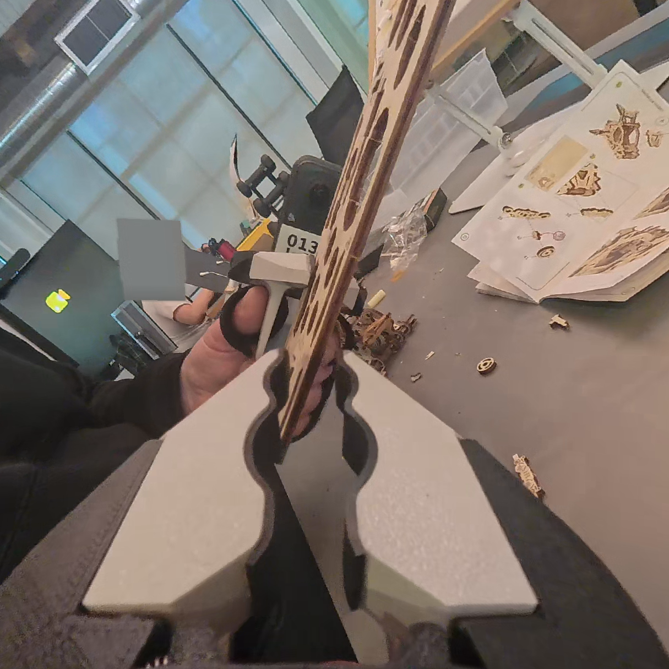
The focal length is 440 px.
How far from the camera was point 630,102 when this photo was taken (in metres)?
0.360

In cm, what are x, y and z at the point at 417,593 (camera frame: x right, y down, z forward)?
(1.2, 3.9, 6.1)

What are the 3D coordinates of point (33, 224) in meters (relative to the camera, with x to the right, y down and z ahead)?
(-3.045, -1.047, 4.513)

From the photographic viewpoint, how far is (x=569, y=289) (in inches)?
11.52

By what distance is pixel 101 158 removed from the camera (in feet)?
16.494

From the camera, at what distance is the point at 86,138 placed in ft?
16.291

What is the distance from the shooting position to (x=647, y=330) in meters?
0.245

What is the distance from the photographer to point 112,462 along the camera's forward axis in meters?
0.282

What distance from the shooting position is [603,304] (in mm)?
285

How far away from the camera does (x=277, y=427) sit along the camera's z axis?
105 millimetres

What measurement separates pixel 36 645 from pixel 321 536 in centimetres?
27.2

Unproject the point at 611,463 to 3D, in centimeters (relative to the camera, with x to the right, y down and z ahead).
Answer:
(12.3, 6.0, 19.8)

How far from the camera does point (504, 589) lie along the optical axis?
0.062 meters

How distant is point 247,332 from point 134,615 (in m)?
0.213
